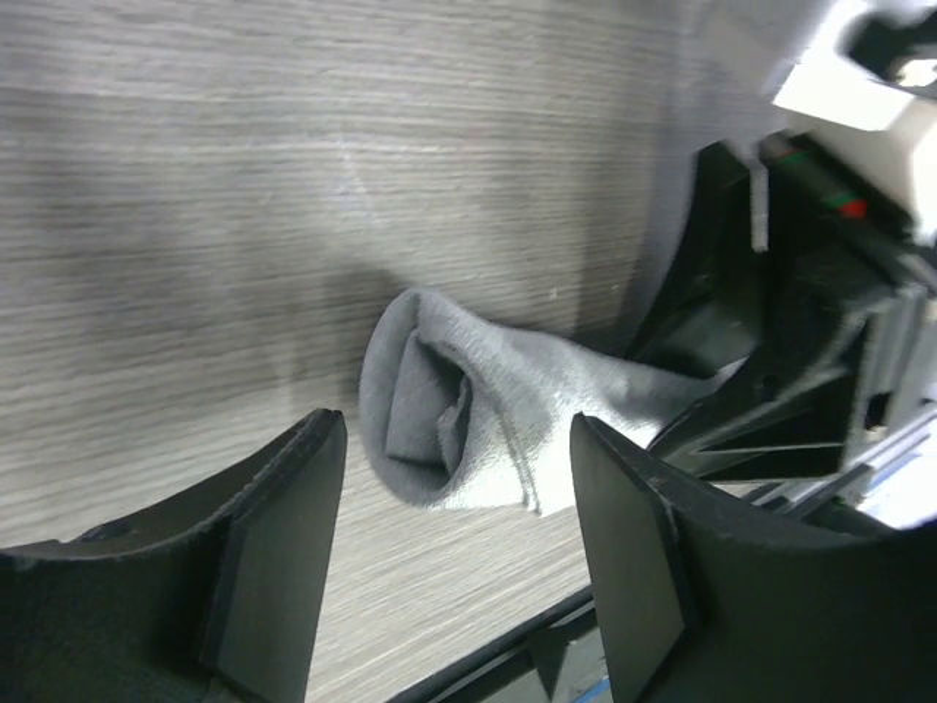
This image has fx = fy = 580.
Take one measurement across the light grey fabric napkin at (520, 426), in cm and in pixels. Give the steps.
Physical span ≈ 6.1 cm
Opposite edges: (495, 505), (551, 335)
Span in the image = √((551 − 495)² + (505 − 335)²) = 179 px
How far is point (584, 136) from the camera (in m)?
0.194
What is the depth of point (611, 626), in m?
0.109
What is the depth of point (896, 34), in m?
0.114
